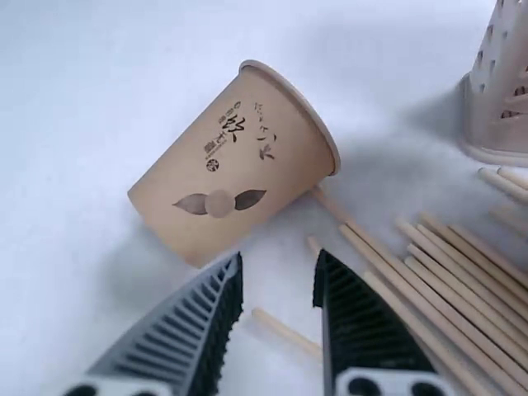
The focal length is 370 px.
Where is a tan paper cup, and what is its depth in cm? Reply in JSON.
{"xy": [259, 148], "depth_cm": 14.5}
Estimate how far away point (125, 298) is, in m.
0.178
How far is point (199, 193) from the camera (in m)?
0.144
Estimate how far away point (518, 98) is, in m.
0.151
